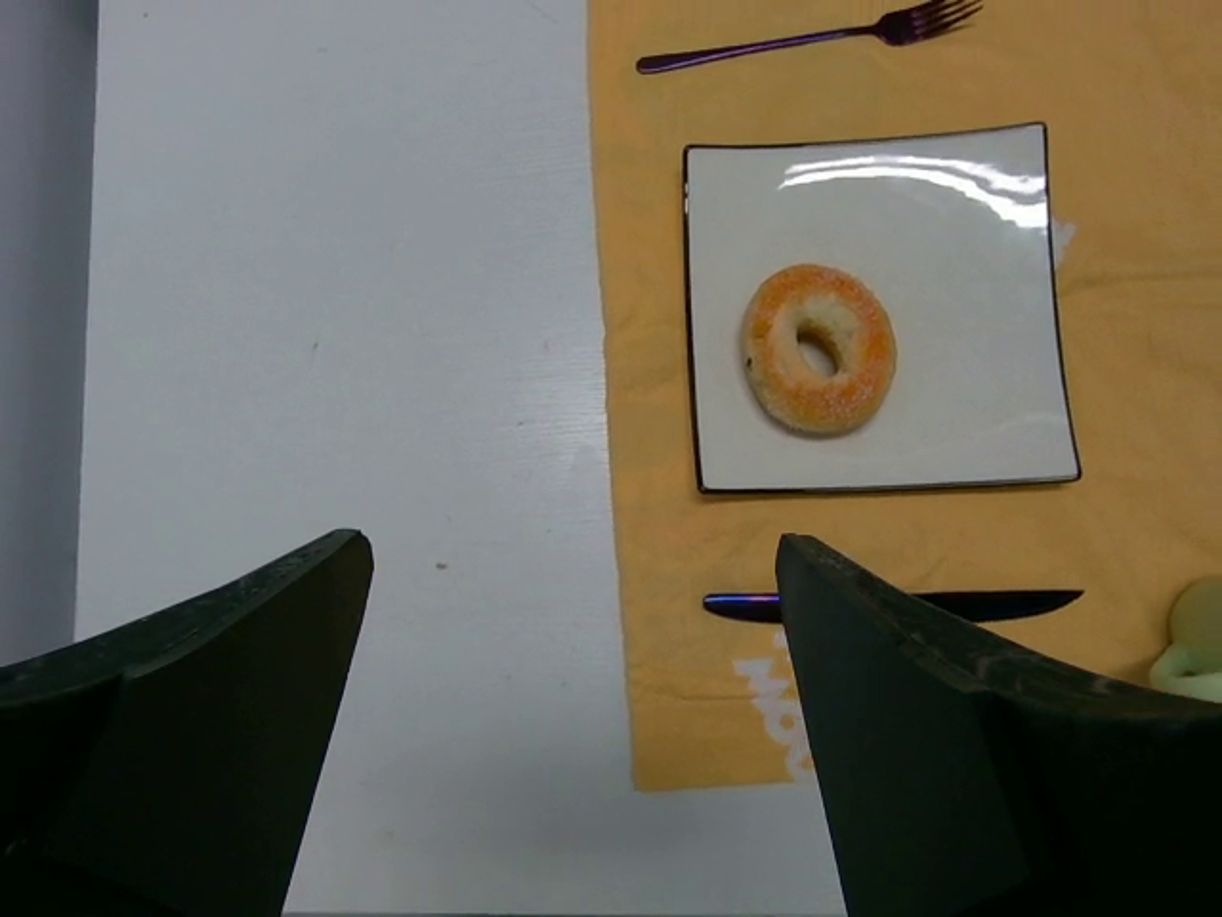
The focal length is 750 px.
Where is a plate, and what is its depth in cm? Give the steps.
Location: (936, 220)
Opposite edges: (688, 326), (1054, 302)
Span in the image = √((1054 − 688)² + (326 − 302)²) = 367 px
True span ≈ 21.6 cm
Depth = focal length × true span / span in the image = 750 × 21.6 / 367 = 44.1 cm
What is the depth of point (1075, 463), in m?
0.42
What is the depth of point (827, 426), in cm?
42.5
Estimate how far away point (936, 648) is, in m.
0.09
